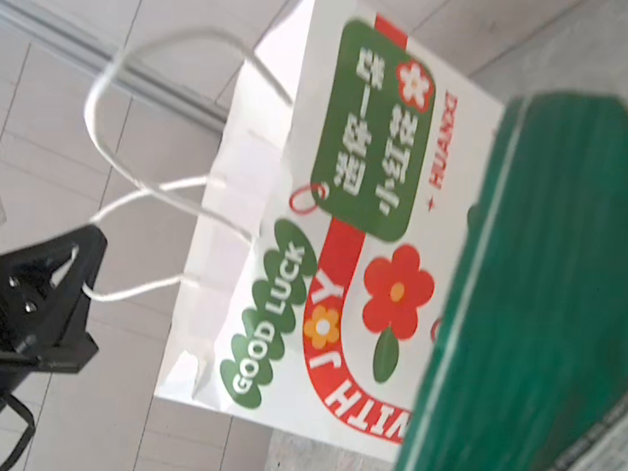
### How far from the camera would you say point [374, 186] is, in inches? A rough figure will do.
12

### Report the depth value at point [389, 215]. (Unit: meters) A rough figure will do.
0.30

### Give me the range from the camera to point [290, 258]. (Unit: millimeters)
274

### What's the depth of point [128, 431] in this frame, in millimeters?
811

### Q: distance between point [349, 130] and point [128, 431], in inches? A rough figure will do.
26

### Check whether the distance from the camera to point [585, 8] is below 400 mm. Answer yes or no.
No.

